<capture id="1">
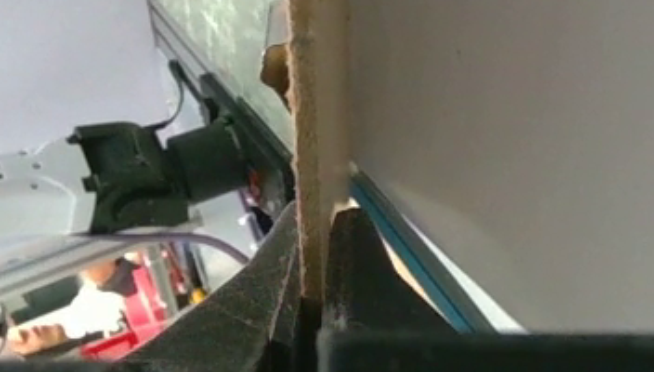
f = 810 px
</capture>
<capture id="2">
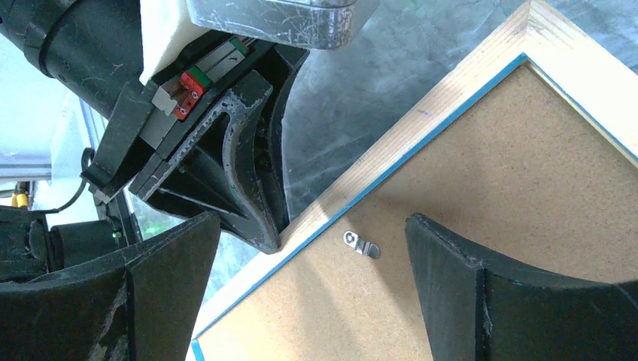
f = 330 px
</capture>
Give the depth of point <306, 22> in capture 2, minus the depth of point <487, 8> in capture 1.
-249 millimeters.

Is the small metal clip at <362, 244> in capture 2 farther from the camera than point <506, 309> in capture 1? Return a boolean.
False

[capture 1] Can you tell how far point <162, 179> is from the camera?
Roughly 659 millimeters.

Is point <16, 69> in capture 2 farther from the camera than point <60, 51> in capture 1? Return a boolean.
False

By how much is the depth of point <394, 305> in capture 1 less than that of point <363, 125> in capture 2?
89 millimeters.

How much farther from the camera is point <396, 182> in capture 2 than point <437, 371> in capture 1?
128 millimeters.

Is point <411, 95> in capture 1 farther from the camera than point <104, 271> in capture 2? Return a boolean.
True

